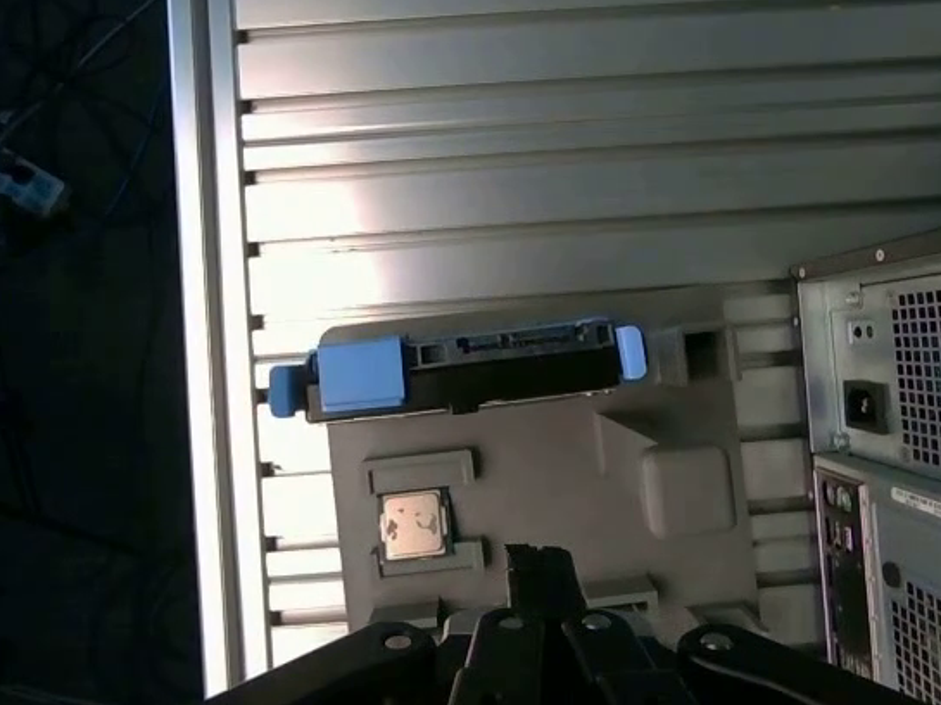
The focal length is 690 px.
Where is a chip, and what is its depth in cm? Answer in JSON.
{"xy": [410, 524], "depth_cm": 35.2}
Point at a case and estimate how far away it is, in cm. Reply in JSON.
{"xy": [924, 375], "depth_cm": 28.8}
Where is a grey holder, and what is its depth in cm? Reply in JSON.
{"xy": [544, 446], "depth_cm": 36.4}
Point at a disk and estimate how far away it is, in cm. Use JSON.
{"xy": [492, 368], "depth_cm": 21.7}
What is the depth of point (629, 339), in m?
0.207
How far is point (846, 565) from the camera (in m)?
0.332
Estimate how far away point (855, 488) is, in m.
0.317
